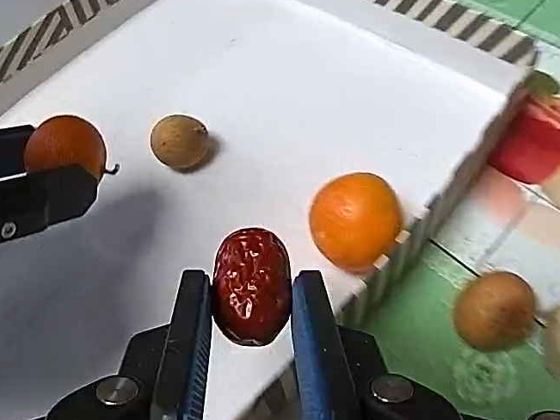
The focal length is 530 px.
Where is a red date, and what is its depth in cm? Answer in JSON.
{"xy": [253, 297], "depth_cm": 11.5}
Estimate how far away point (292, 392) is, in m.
0.157
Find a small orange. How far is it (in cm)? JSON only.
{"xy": [66, 138], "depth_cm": 18.3}
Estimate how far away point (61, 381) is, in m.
0.180
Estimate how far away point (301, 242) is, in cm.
20.1
